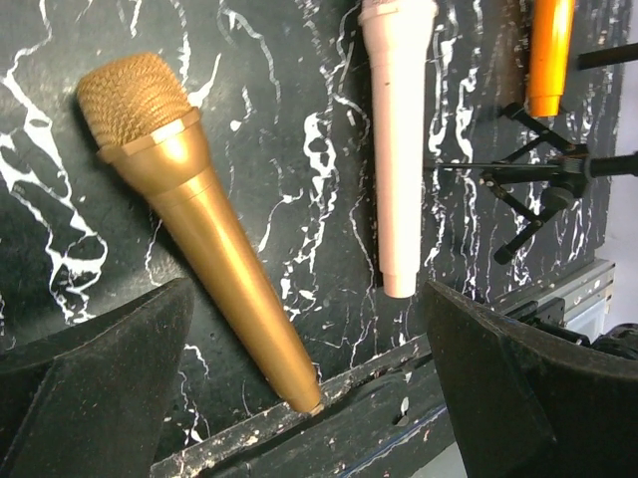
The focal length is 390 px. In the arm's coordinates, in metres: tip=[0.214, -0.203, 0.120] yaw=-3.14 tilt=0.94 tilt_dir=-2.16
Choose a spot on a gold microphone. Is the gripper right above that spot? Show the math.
Gold microphone: at (147, 129)
Spot straight below the gripper: (227, 261)
Offset right in the image: about -0.041 m
Offset up in the image: about 0.062 m
Image right, in the arm's axes = (cos(yaw), sin(yaw)) = (cos(-3.14), sin(-3.14)) = (-1.000, -0.002)
Image up, in the arm's axes = (-sin(yaw), cos(yaw)) = (0.002, -1.000)
Move = offset right * image right + offset up * image up = -0.041 * (-1.000, -0.002) + 0.062 * (0.002, -1.000) = (0.041, -0.062) m
Goal = tip + move = (0.214, -0.203) + (0.041, -0.062) = (0.255, -0.265) m
Distance to move = sqrt(0.041^2 + (-0.062)^2) = 0.074 m
Lined up (within 0.02 m)? 0.074 >= 0.02, so no
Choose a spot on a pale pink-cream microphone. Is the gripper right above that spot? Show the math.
Pale pink-cream microphone: at (397, 25)
Spot straight below the gripper: (227, 261)
Offset right in the image: about 0.114 m
Offset up in the image: about 0.141 m
Image right, in the arm's axes = (cos(yaw), sin(yaw)) = (cos(-3.14), sin(-3.14)) = (-1.000, -0.002)
Image up, in the arm's axes = (-sin(yaw), cos(yaw)) = (0.002, -1.000)
Move = offset right * image right + offset up * image up = 0.114 * (-1.000, -0.002) + 0.141 * (0.002, -1.000) = (-0.114, -0.141) m
Goal = tip + move = (0.214, -0.203) + (-0.114, -0.141) = (0.100, -0.344) m
Distance to move = sqrt((-0.114)^2 + (-0.141)^2) = 0.181 m
Lined up (within 0.02 m)? 0.181 >= 0.02, so no
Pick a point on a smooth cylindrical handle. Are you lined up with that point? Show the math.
Smooth cylindrical handle: at (548, 57)
Spot straight below the gripper: (227, 261)
Offset right in the image: about 0.349 m
Offset up in the image: about 0.170 m
Image right, in the arm's axes = (cos(yaw), sin(yaw)) = (cos(-3.14), sin(-3.14)) = (-1.000, -0.002)
Image up, in the arm's axes = (-sin(yaw), cos(yaw)) = (0.002, -1.000)
Move = offset right * image right + offset up * image up = 0.349 * (-1.000, -0.002) + 0.170 * (0.002, -1.000) = (-0.349, -0.171) m
Goal = tip + move = (0.214, -0.203) + (-0.349, -0.171) = (-0.135, -0.374) m
Distance to move = sqrt((-0.349)^2 + (-0.171)^2) = 0.389 m
Lined up (within 0.02 m)? 0.389 >= 0.02, so no
